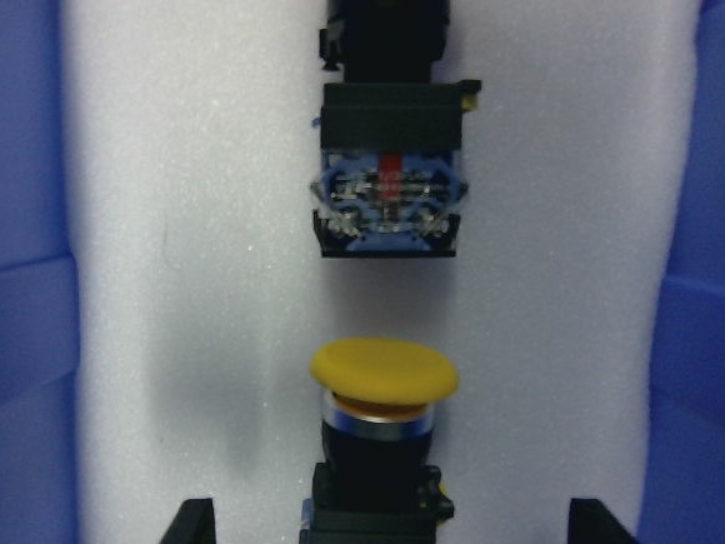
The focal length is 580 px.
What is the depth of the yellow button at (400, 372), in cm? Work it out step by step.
Physical size ≈ 3.9 cm
Endpoints: (310, 363), (458, 379)
Size in the image = √((458 − 310)² + (379 − 363)²) = 149 px
Distance = focal length × physical size ÷ size in the image = 580 × 3.9 ÷ 149 = 15.2 cm
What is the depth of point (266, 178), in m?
0.161
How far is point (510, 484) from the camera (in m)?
0.179
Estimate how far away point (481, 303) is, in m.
0.169
